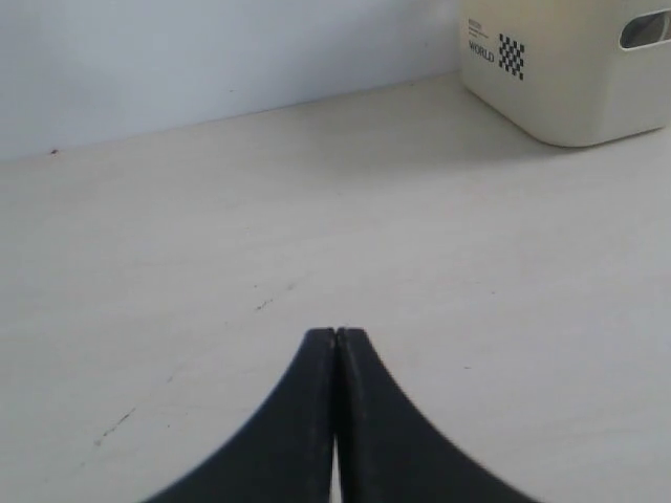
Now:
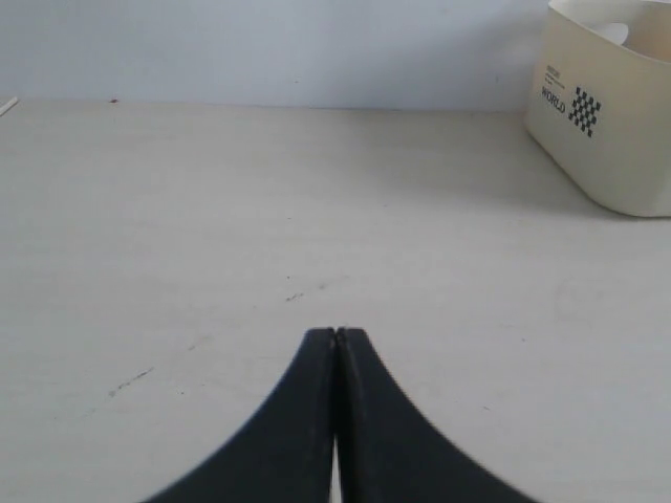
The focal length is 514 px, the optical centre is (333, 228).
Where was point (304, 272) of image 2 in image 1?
[270, 278]
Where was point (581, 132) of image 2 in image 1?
[513, 77]
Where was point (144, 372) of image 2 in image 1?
[126, 414]
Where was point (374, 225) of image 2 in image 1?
[332, 215]
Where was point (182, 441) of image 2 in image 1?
[176, 473]
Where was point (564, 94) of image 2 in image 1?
[490, 44]
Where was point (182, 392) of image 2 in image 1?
[168, 424]
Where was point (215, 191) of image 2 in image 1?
[169, 218]
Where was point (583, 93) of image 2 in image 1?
[506, 39]
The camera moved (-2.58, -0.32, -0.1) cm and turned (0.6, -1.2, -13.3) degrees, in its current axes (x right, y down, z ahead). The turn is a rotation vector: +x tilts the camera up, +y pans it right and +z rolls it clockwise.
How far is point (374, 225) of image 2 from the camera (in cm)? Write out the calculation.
Match in image 1: (332, 215)
Lens distortion: small
Corrected for the turn = (332, 215) rotated by (-0.6, 1.2, 13.3) degrees = (345, 222)
Parallax in x = 345 - 374 = -29 px
Pixels from centre = 345 - 333 = 12 px
Depth = (focal length * move right - pixels from centre * move ahead) / parallax = (514 * (-2.58) - 12 * (-0.1)) / (-29) = (-1326.12 - (-1.2)) / (-29) = -1324.92 / (-29) = 45.7 cm
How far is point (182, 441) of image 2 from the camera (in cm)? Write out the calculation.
Match in image 1: (176, 473)
Lens distortion: small
Corrected for the turn = (176, 473) rotated by (-0.6, 1.2, 13.3) degrees = (134, 436)
Parallax in x = 134 - 182 = -48 px
Pixels from centre = 134 - 333 = -199 px
Depth = (focal length * move right - pixels from centre * move ahead) / parallax = (514 * (-2.58) - (-199) * (-0.1)) / (-48) = (-1326.12 - 19.9) / (-48) = -1346.02 / (-48) = 28.0 cm
